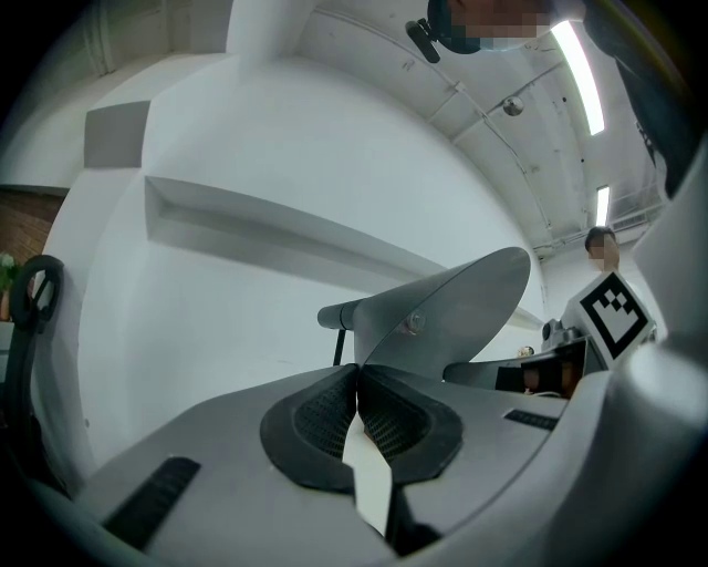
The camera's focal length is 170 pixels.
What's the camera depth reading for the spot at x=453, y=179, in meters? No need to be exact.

Roughly 1.01 m.

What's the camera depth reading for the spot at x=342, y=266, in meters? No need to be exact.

Roughly 0.66 m.

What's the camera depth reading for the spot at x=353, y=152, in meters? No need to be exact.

Roughly 0.60 m.

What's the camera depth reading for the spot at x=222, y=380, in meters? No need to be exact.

Roughly 0.39 m.

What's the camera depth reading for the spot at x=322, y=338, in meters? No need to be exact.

Roughly 0.57 m.

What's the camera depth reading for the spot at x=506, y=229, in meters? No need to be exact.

Roughly 1.42 m.

